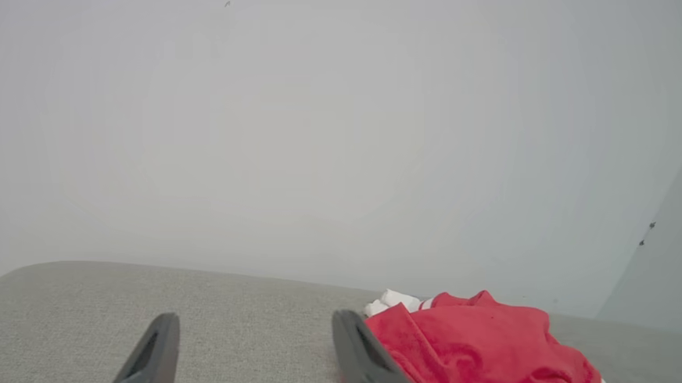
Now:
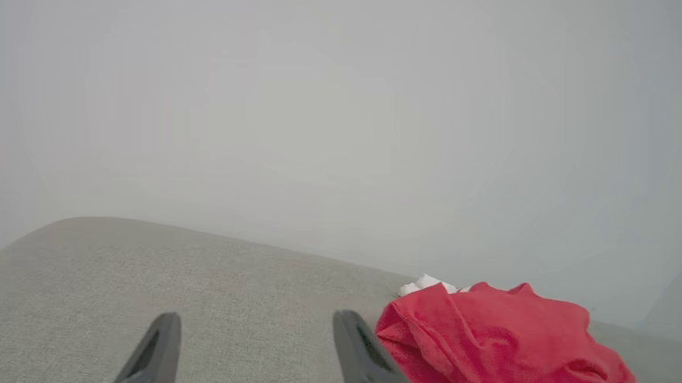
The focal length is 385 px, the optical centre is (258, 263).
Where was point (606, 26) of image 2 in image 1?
[533, 37]
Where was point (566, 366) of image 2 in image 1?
[531, 376]
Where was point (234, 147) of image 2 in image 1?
[190, 179]
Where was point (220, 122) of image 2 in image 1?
[174, 156]
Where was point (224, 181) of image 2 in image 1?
[183, 214]
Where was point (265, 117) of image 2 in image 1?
[218, 148]
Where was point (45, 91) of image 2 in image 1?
out of view
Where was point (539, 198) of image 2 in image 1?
[490, 204]
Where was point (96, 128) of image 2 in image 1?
[46, 171]
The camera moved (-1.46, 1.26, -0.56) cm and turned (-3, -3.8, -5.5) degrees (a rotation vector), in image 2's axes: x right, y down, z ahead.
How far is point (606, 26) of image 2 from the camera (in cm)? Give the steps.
Same point in image 1: (533, 37)
Lens distortion: too large to triangulate
Depth ~ 50.2 cm
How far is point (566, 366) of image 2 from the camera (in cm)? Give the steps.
Same point in image 1: (531, 376)
Lens distortion: too large to triangulate
Depth ~ 26.5 cm
